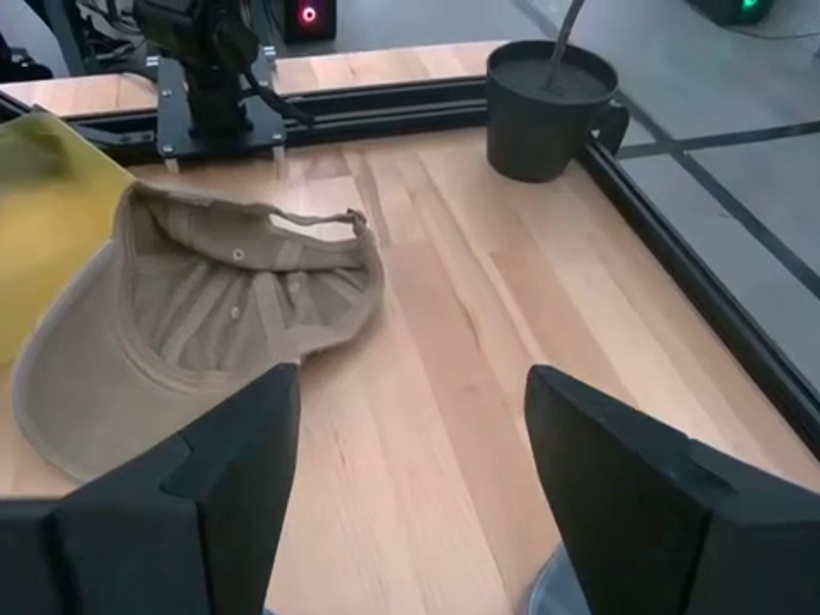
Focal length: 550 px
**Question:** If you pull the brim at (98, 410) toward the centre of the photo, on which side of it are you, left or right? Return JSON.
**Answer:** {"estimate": "right"}

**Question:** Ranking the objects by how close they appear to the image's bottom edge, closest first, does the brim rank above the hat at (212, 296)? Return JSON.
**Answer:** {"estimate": "yes"}

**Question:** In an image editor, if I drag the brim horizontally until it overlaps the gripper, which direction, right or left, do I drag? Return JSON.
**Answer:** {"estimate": "right"}

